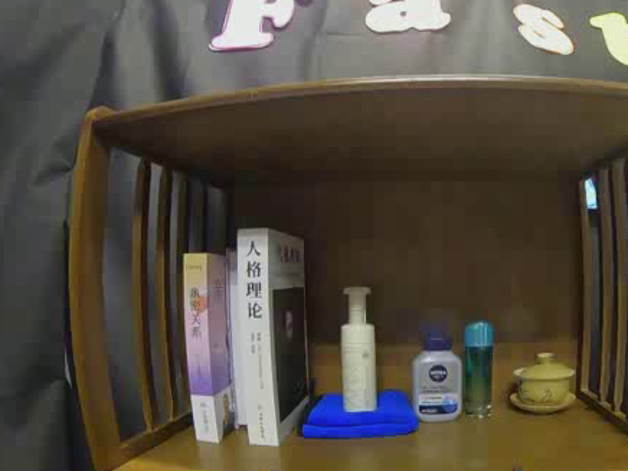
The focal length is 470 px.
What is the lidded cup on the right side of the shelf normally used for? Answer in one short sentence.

It is normally used for brewing or drinking tea.

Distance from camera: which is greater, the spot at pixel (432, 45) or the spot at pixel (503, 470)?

the spot at pixel (432, 45)

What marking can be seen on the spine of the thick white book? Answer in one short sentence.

The spine has large dark Chinese characters printed down it.

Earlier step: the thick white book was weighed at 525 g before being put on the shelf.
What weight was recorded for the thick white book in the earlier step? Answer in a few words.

525 g

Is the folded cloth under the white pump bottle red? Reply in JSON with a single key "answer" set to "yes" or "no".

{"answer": "no"}

